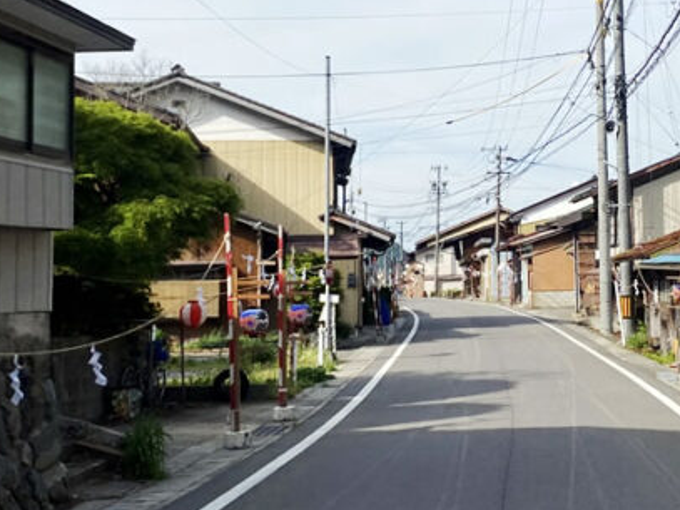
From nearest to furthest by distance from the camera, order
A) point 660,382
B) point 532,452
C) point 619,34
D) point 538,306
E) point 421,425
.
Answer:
point 532,452
point 421,425
point 660,382
point 619,34
point 538,306

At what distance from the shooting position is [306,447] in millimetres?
15664

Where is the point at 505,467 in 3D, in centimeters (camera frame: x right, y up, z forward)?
(193, -244, 1305)

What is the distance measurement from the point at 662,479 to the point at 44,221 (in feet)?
23.4

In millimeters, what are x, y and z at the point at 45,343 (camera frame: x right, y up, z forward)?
(-3197, -949, 13216)

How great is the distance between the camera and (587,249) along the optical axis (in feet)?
179

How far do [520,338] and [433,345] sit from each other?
2.96 m

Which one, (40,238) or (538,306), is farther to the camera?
(538,306)

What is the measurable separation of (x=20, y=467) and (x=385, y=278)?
63600 millimetres

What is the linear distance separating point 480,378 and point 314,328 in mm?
12285

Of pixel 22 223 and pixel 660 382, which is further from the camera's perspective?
pixel 660 382

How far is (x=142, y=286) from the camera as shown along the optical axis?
68.4ft

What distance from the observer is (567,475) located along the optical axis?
12288 millimetres

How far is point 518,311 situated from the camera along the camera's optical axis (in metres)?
58.4

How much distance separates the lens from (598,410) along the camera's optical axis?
59.7 feet

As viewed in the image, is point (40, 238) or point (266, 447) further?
point (266, 447)

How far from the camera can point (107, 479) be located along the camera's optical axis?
44.5 feet

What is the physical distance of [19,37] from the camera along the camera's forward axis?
12109mm

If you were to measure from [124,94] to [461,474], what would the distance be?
24.8m

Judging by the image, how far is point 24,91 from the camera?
40.2ft

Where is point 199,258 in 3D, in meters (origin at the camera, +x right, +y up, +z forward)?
(-4.08, -0.05, 34.64)

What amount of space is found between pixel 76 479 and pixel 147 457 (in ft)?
2.65

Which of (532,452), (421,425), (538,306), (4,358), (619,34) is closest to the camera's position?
(4,358)
